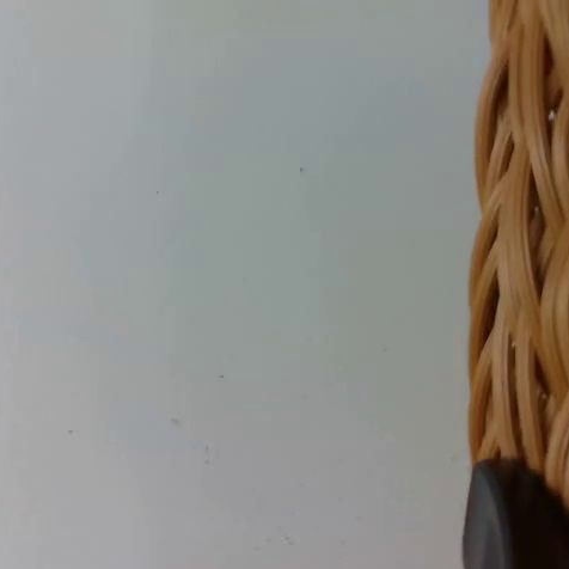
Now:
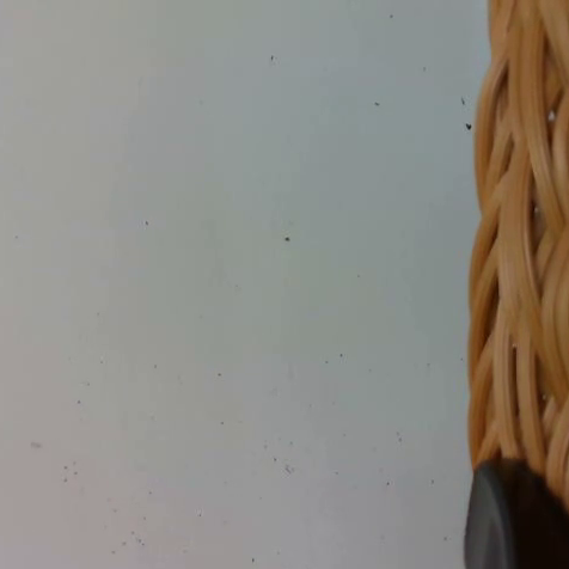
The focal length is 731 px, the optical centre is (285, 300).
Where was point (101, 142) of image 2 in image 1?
[247, 75]
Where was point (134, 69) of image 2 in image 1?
out of view
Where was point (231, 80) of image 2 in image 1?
out of view
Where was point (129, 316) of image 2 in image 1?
[279, 273]
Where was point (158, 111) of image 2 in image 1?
[314, 33]
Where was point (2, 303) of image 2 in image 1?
[142, 258]
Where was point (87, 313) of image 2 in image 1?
[232, 270]
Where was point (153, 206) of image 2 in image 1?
[307, 145]
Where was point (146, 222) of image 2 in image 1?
[298, 165]
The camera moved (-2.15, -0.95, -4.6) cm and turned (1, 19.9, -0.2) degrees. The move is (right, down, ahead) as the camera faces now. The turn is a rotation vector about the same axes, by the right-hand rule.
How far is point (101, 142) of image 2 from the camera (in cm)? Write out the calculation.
In image 1: (247, 75)
Lens distortion: small
Corrected for the turn = (247, 75) rotated by (-1, -19.9, 0.2) degrees = (-22, 70)
Disparity in x = -22 − 101 = -123 px
Pixels from centre = -22 − 285 = -307 px
Depth = (focal length × move right − pixels from centre × move ahead) / disparity = (731 × (-2.15) − (-307) × (-4.6)) / (-123) = (-1571.65 − 1412.2) / (-123) = -2983.85 / (-123) = 24.3 cm
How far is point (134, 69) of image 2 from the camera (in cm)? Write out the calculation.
In image 1: out of view, so can't triangulate
Estimated depth ≈ 24.9 cm
